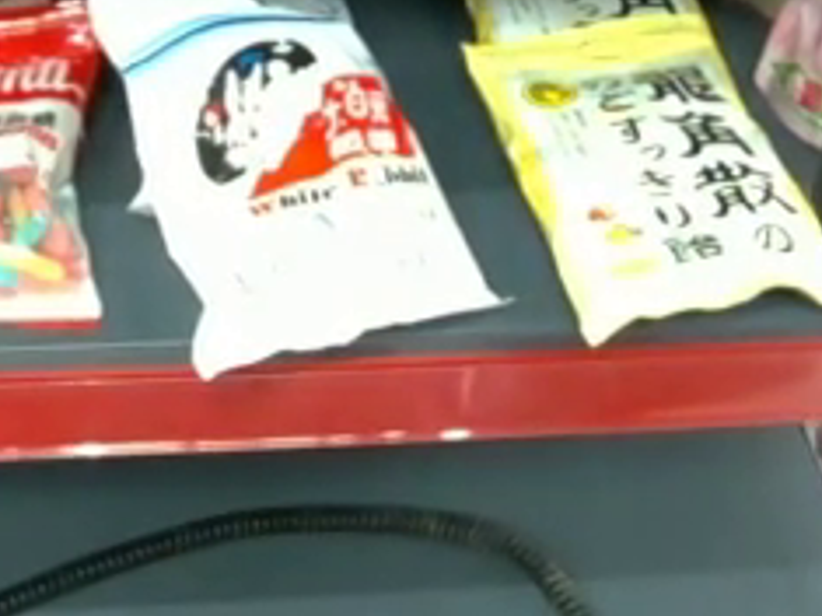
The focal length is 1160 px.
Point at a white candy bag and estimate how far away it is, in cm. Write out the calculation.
Location: (316, 243)
Edges: (147, 181), (395, 107)
Apparent span = √((395 - 147)² + (181 - 107)²) = 259 px
True span ≈ 11.0 cm
Depth = focal length · true span / apparent span = 1160 · 11.0 / 259 = 49.3 cm
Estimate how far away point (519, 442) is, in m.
0.845
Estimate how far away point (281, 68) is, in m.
0.493
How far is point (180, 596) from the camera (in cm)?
77.7
